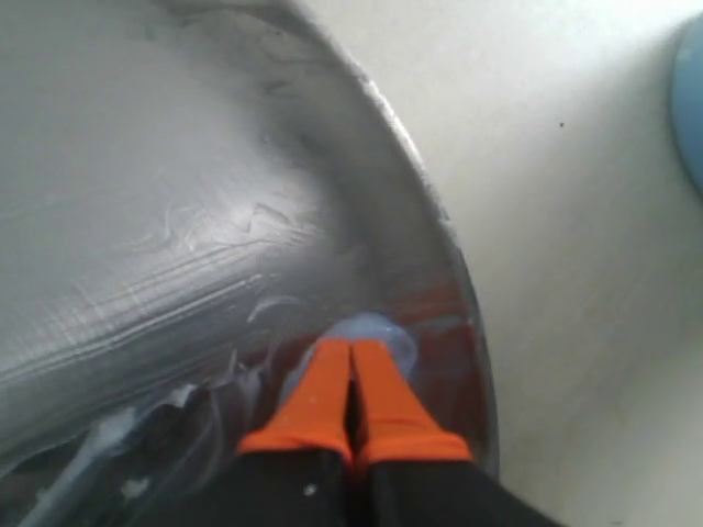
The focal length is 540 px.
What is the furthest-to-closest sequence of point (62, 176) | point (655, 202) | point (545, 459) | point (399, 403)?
point (655, 202) > point (545, 459) > point (62, 176) > point (399, 403)

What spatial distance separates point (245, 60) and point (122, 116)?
0.099 feet

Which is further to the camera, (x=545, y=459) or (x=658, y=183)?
(x=658, y=183)

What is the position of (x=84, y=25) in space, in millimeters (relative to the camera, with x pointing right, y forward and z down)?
(-57, 118, -46)

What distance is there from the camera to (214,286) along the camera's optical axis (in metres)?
0.122

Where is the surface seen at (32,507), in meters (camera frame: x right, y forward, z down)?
(-0.062, 0.107, 0.053)

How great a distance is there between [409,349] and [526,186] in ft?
0.191

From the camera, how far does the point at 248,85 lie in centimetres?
12.6

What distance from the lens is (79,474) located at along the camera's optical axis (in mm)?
110

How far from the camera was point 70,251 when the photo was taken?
114mm

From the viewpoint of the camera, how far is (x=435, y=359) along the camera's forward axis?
13.0 cm

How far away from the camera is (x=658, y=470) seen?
0.506 ft

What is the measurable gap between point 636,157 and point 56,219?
157 millimetres

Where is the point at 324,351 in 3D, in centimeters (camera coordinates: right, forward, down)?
(-0.5, 10.8, 2.3)

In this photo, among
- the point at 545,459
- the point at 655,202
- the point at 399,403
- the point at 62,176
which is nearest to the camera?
the point at 399,403

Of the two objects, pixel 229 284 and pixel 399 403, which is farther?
pixel 229 284

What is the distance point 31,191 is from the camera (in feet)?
0.369

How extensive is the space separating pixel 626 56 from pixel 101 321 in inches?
6.48

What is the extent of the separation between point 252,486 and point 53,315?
0.069m

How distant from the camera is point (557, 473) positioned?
0.144 m

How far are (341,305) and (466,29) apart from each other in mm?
85

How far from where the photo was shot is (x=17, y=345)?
0.109 metres

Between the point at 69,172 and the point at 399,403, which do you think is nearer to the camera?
the point at 399,403
